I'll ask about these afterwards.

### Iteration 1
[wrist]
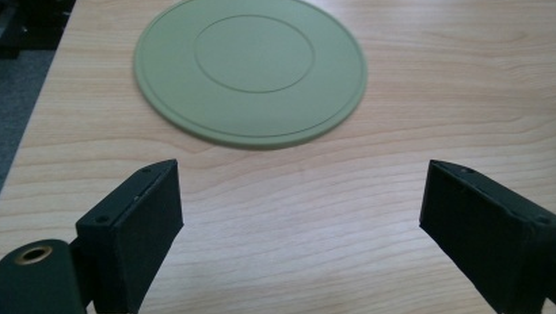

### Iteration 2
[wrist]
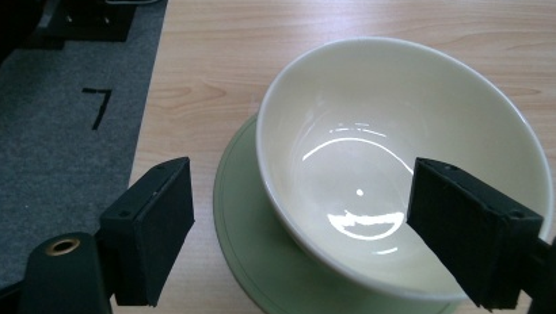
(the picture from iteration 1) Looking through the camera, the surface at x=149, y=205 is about 7.5 cm away.
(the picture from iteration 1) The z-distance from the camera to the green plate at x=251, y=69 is 19.4 cm.
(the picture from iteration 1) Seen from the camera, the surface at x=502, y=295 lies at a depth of 6.8 cm.
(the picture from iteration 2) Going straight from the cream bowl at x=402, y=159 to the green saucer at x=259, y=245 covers 10.0 cm.
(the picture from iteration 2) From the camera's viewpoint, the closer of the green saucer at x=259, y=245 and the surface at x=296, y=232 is the surface at x=296, y=232.
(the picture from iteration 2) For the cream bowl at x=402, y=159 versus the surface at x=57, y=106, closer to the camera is the cream bowl at x=402, y=159.
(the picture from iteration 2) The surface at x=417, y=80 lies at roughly 16.1 cm from the camera.
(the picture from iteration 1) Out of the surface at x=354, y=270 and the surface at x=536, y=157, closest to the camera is the surface at x=354, y=270.
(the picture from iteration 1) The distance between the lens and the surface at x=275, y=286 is 12.9 cm.
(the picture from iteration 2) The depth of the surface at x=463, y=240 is 7.5 cm.
